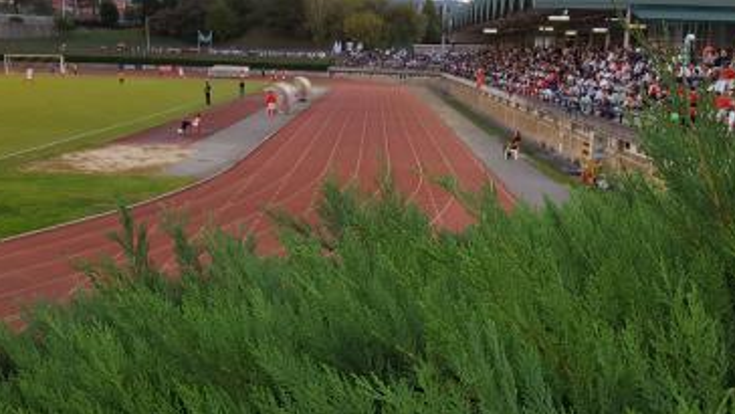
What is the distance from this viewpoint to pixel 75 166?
31630mm

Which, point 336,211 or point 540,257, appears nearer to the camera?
point 540,257

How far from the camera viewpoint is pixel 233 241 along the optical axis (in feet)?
18.9

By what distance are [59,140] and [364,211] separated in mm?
35456

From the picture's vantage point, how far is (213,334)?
3.85m

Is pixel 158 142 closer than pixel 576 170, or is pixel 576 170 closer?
pixel 576 170

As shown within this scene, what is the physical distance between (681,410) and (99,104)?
188 feet

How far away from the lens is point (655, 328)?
3.28 m

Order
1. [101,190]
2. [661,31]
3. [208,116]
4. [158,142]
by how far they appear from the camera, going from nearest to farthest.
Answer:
[661,31]
[101,190]
[158,142]
[208,116]

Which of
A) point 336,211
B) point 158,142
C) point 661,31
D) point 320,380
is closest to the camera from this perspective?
point 320,380

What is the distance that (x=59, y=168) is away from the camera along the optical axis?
3104cm

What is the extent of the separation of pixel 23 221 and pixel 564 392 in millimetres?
22123

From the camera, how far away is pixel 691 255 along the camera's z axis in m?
3.75

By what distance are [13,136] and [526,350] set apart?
40065 mm

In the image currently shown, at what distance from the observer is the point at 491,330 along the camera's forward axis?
2.78 m

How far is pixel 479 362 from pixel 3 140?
38892 millimetres

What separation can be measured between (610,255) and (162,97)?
61.2 meters

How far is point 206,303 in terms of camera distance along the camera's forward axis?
17.2ft

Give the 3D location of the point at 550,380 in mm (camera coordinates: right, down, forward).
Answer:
(679, 644, 3053)

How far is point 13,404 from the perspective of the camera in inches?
173

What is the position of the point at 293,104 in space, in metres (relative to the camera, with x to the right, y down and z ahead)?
(-5.01, -7.00, 55.99)

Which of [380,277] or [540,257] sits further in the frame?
[380,277]

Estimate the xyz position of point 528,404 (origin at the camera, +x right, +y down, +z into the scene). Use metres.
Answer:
(0.53, 0.65, 2.69)
